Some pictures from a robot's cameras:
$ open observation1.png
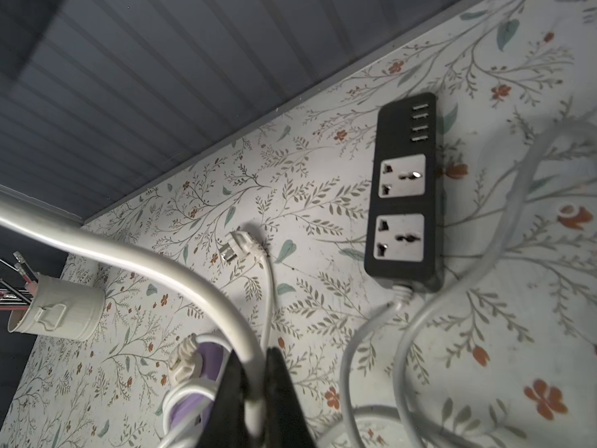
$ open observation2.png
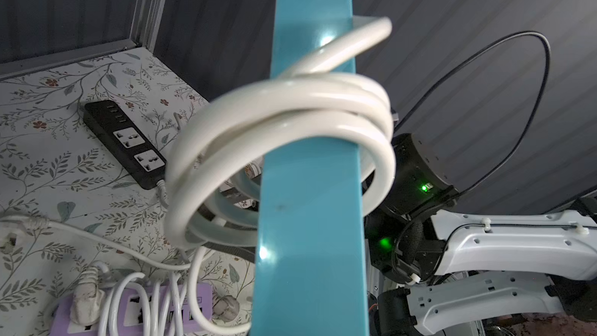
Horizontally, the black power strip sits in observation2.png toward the left.
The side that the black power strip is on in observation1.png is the right.
